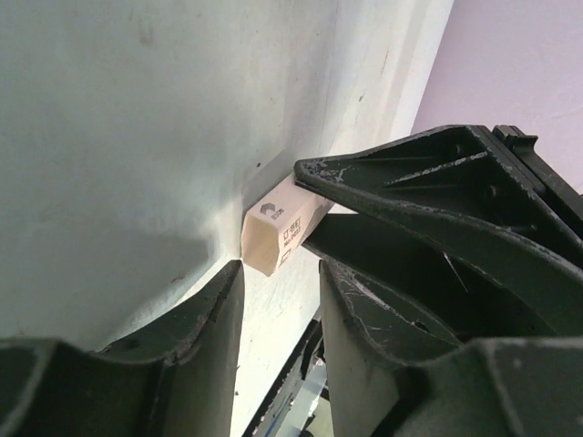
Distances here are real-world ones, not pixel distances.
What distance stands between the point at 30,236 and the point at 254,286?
14.0 centimetres

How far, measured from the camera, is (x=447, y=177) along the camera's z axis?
0.168m

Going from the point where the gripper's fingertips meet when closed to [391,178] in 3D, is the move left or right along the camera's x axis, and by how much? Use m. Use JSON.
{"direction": "right", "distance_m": 0.048}

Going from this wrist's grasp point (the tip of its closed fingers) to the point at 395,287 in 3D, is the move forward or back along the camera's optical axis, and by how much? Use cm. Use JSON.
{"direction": "forward", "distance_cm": 2.4}

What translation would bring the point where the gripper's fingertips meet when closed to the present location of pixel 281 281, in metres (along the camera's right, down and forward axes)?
(-0.003, 0.022, 0.101)

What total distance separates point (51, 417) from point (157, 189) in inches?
2.94

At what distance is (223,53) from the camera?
106 millimetres

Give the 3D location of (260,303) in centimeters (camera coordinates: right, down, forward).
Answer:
(-1.8, 4.9, 22.7)

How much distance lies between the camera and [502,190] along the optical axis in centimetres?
15.6

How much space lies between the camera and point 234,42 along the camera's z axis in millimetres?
108

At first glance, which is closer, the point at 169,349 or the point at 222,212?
the point at 169,349

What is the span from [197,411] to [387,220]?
0.110 m

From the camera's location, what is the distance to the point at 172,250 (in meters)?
0.119

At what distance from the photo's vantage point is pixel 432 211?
0.484 ft

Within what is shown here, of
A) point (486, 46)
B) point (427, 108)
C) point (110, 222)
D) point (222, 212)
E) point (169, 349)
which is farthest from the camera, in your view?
point (427, 108)

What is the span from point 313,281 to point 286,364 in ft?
0.361

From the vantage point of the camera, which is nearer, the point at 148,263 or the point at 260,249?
the point at 148,263

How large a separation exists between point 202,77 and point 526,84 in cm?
62.0

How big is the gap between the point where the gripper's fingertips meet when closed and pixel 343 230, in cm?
5.5

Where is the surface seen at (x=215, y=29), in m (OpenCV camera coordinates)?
(-0.019, -0.048, 0.099)

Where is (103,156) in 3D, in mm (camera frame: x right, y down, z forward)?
(-39, -13, 81)

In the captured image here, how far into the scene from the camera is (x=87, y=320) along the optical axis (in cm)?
9.6

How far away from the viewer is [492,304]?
16.8 cm

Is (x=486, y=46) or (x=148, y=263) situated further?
(x=486, y=46)

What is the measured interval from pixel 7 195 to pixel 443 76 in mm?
659

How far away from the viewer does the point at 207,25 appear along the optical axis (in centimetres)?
9.5

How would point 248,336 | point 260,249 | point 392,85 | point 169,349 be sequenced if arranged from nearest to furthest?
point 169,349
point 260,249
point 248,336
point 392,85
